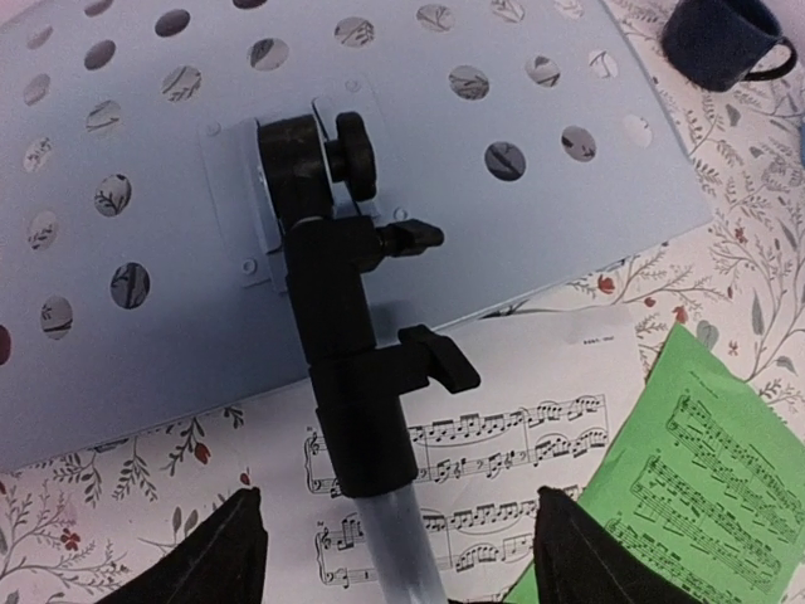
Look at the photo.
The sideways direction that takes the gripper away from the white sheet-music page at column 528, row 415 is left.
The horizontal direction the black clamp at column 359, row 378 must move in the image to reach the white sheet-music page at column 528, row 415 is right.
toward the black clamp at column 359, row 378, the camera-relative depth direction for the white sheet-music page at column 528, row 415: closer
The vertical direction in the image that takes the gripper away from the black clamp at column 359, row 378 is down.
